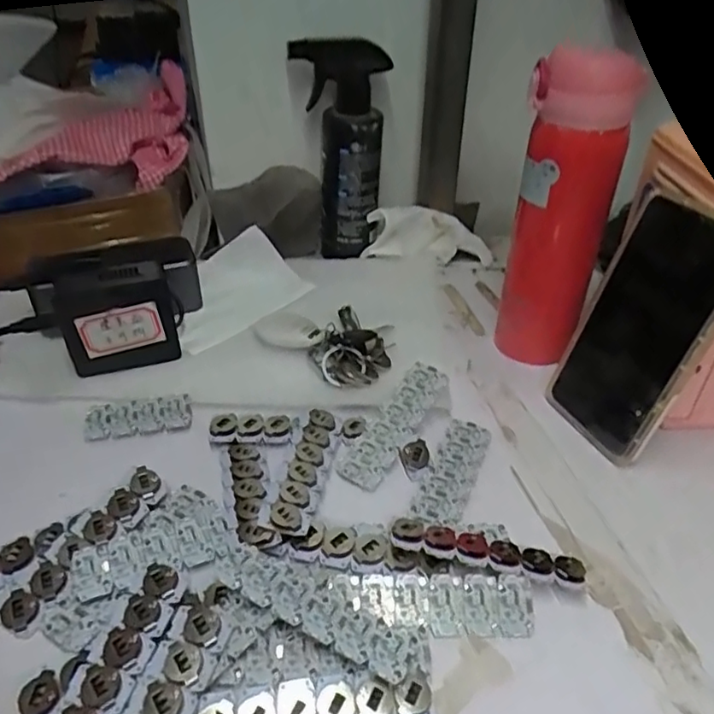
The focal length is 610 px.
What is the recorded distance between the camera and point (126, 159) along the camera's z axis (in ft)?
2.169

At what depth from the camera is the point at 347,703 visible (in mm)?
284

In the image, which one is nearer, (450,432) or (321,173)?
(450,432)

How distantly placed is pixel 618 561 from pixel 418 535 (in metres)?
0.123

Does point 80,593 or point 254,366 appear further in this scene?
point 254,366

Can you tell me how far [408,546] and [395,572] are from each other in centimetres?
1.6

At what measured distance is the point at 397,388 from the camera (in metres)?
0.444

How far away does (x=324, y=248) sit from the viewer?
632mm

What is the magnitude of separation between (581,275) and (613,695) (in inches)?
11.36

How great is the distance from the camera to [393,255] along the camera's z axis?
60.9 cm

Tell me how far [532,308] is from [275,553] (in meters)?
0.280

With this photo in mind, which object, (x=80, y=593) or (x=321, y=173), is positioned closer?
(x=80, y=593)

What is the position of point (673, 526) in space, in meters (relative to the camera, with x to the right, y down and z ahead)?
(0.196, 0.105, 0.378)

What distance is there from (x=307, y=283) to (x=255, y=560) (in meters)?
0.299

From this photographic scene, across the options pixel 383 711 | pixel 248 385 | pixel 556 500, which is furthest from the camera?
pixel 248 385

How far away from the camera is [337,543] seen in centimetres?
34.8

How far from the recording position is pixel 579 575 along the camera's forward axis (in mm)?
338

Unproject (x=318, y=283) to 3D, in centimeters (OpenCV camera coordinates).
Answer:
(-3.6, -6.9, 57.7)

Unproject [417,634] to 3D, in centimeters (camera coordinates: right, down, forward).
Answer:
(3.1, 14.1, 31.2)

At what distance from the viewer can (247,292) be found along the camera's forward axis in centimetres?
54.6

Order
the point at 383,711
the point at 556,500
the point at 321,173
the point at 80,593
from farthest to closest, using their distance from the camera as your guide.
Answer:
the point at 321,173, the point at 556,500, the point at 80,593, the point at 383,711

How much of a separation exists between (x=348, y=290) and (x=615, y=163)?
248 millimetres

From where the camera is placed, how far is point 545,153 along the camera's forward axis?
42.0 centimetres
